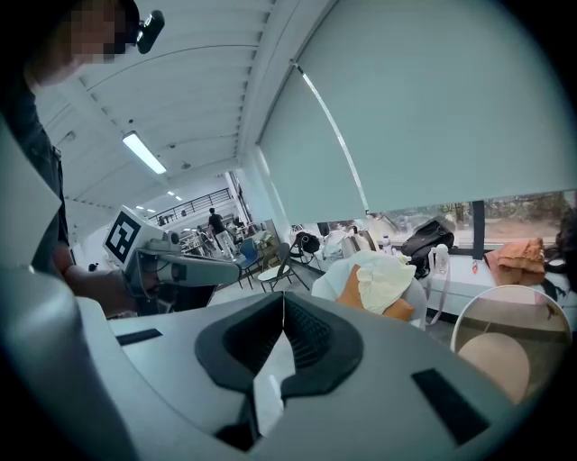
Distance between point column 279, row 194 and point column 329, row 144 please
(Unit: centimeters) 151.6
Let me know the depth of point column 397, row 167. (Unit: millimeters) 748
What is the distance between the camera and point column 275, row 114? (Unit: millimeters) 1673
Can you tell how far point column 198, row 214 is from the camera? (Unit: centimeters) 427.6
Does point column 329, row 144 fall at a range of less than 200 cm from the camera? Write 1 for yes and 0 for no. 1
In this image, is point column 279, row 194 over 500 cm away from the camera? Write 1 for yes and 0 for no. 0
